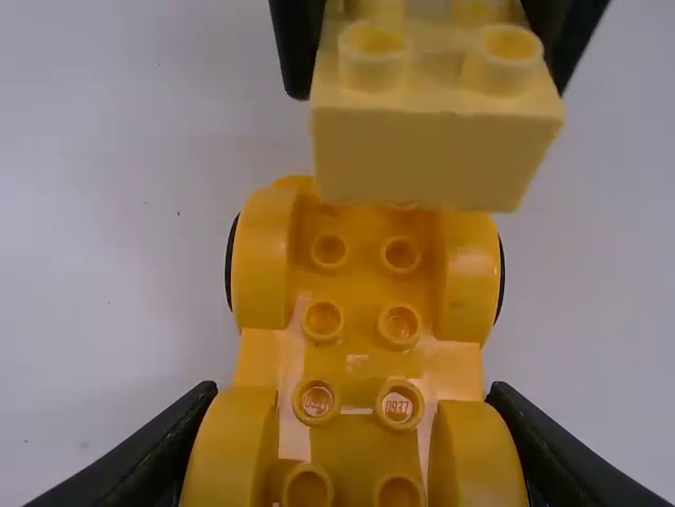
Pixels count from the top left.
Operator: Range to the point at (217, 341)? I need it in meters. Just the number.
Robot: 0.105
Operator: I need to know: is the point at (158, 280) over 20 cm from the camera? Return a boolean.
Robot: false
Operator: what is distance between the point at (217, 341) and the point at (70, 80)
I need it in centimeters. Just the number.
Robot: 11.0
